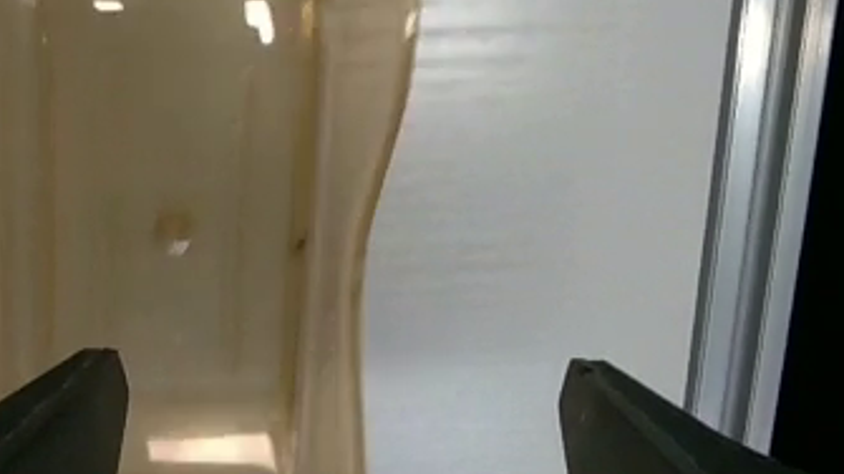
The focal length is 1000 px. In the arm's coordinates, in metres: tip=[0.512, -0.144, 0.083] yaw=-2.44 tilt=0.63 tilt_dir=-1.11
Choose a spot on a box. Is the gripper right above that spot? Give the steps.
Box: at (172, 255)
Going straight down, the gripper lands at: (269, 235)
Offset right in the image ≈ -0.023 m
Offset up in the image ≈ -0.004 m
Image right, in the arm's axes = (cos(yaw), sin(yaw)) = (cos(-2.44), sin(-2.44)) = (-0.764, -0.645)
Image up, in the arm's axes = (-sin(yaw), cos(yaw)) = (0.645, -0.764)
Move = offset right · image right + offset up · image up = -0.023 · (-0.764, -0.645) + (-0.004) · (0.645, -0.764) = (0.015, 0.018) m
Goal = tip + move = (0.512, -0.144) + (0.015, 0.018) = (0.527, -0.126) m
Distance to move = √(0.015² + 0.018²) = 0.023 m
Lined up (within 0.02 m)? 0.023 ≥ 0.02, so no
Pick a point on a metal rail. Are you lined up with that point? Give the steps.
Metal rail: at (777, 54)
Going straight down, the gripper lands at: (269, 235)
Offset right in the image ≈ 0.130 m
Offset up in the image ≈ 0.041 m
Image right, in the arm's axes = (cos(yaw), sin(yaw)) = (cos(-2.44), sin(-2.44)) = (-0.764, -0.645)
Image up, in the arm's axes = (-sin(yaw), cos(yaw)) = (0.645, -0.764)
Move = offset right · image right + offset up · image up = 0.130 · (-0.764, -0.645) + 0.041 · (0.645, -0.764) = (-0.073, -0.115) m
Goal = tip + move = (0.512, -0.144) + (-0.073, -0.115) = (0.439, -0.259) m
Distance to move = √((-0.073)² + (-0.115)²) = 0.136 m
Lined up (within 0.02 m)? 0.136 ≥ 0.02, so no
